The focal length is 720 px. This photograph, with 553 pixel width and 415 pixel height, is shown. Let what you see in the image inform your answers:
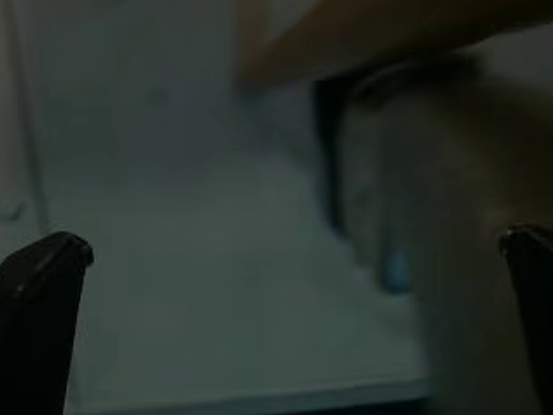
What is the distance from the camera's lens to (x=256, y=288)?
0.668m

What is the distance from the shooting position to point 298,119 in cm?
62.8

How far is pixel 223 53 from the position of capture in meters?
0.616

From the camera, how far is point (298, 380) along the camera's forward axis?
2.268 ft

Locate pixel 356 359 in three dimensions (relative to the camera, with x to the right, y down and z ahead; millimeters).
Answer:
(74, 143, 685)

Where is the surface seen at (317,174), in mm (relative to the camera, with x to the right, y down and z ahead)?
(36, -30, 639)

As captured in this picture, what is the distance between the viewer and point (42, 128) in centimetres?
63.5

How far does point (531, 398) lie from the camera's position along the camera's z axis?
114 mm

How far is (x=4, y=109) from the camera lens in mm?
632

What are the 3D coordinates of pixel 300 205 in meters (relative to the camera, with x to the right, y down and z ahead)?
(0.021, -0.002, 0.647)

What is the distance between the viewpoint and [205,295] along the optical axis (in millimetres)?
671

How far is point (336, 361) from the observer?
68.6 cm
